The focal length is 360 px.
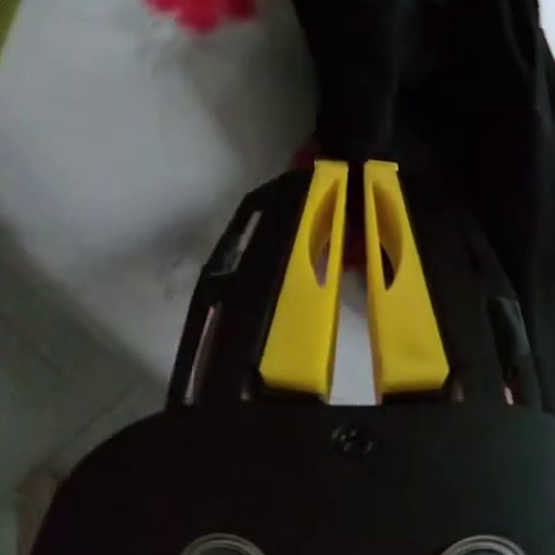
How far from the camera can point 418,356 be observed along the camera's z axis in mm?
68

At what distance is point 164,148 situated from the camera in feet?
0.576

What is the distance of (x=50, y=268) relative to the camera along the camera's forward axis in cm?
18.0

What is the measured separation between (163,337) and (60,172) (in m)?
0.102

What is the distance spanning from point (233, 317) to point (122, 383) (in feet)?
0.529

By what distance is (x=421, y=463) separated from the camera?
0.052 m

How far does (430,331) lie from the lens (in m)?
0.071

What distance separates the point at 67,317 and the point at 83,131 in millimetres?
98

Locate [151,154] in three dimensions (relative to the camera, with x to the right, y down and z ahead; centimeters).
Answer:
(-6.6, -5.8, 17.4)

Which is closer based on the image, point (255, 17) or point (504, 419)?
point (504, 419)

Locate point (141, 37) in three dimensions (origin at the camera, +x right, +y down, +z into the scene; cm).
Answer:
(-7.7, -11.5, 15.4)

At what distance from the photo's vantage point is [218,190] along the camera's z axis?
0.189 meters

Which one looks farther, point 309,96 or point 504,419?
point 309,96

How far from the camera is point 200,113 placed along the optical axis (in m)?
0.175

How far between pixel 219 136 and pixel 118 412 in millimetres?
172

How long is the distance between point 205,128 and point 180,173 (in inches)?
1.06

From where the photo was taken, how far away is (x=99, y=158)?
0.168m

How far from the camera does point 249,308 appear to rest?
8.1 cm

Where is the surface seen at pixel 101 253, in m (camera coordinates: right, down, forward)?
(-0.092, -0.008, 0.184)

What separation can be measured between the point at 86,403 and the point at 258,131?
0.189 meters
